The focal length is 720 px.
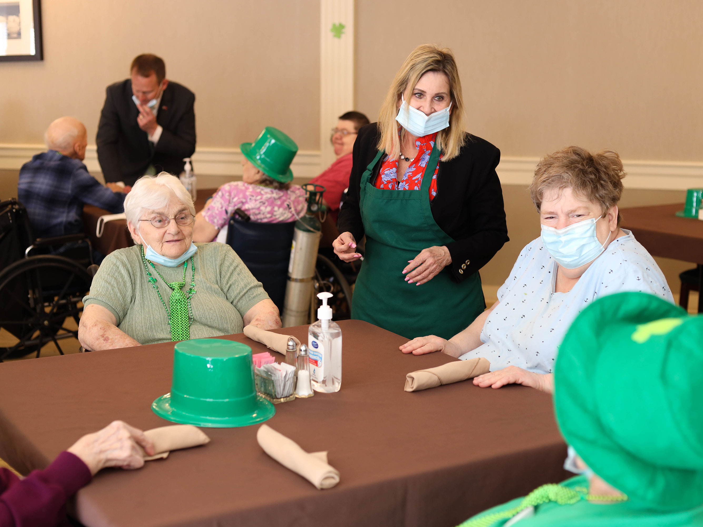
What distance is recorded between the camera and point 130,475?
1.14 meters

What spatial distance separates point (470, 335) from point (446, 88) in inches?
32.1

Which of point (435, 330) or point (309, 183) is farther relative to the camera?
point (309, 183)

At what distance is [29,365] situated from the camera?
1.66 m

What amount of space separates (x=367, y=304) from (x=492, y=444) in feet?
4.09

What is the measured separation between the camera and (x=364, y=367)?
1.70m

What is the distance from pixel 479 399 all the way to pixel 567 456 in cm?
24

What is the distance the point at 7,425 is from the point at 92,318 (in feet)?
2.12

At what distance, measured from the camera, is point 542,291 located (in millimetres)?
1875

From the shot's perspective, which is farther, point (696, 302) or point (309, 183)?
point (696, 302)

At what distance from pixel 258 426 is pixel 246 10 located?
4552 mm

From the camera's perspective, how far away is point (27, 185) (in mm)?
3670

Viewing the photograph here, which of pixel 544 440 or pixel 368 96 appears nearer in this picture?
pixel 544 440

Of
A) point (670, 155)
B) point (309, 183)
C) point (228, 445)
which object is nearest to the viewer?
point (228, 445)

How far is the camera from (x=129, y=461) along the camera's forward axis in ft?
3.77

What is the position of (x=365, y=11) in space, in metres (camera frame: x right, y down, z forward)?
(0.10, -1.78, 5.06)

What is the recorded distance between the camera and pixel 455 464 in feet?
3.93

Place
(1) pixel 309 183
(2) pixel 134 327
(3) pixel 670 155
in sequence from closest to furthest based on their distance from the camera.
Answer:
(2) pixel 134 327 < (1) pixel 309 183 < (3) pixel 670 155

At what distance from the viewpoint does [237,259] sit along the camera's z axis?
2.29 meters

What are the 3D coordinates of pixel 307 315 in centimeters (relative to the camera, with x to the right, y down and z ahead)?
(-21, 24, 340)

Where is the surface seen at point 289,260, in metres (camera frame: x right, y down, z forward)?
(-0.29, -0.01, 3.34)

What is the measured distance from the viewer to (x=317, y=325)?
1589 millimetres

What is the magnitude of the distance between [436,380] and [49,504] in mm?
802
